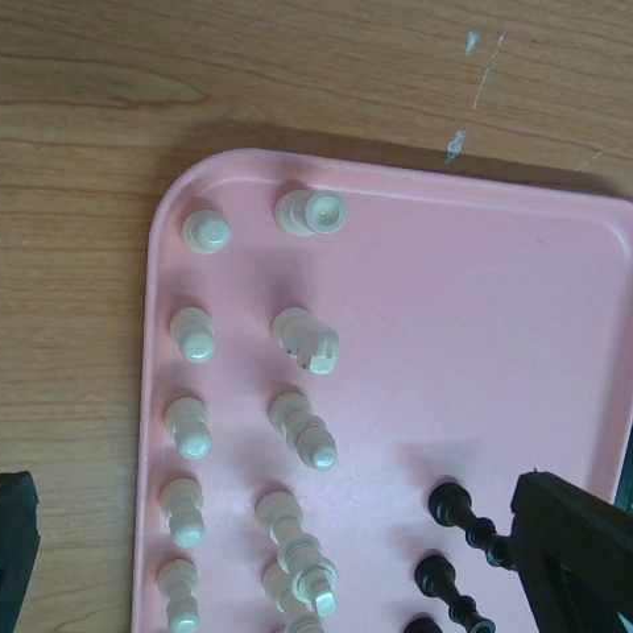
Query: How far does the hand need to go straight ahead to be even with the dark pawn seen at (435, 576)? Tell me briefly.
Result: The dark pawn seen at (435, 576): 8.8 cm.
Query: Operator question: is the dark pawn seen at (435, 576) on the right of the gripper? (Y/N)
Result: Y.
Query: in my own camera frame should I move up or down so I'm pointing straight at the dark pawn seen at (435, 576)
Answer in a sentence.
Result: Go down.
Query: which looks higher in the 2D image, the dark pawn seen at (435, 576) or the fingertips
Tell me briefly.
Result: The fingertips are higher in the 2D image.
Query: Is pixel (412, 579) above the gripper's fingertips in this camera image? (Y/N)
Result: N.
